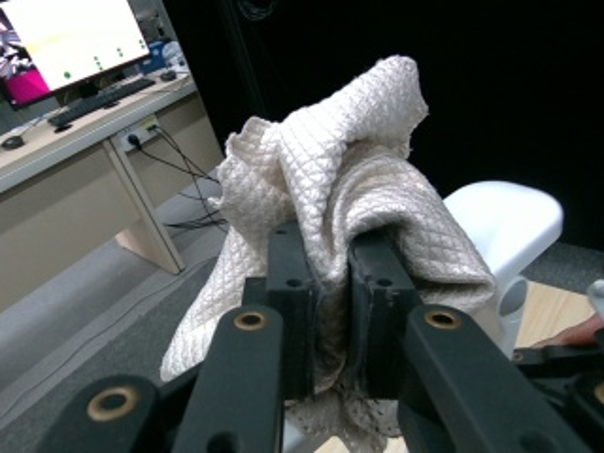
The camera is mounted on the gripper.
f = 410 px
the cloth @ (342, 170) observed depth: 10.3 centimeters.
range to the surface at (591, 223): 109.1 centimeters.
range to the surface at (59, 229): 141.0 centimeters.
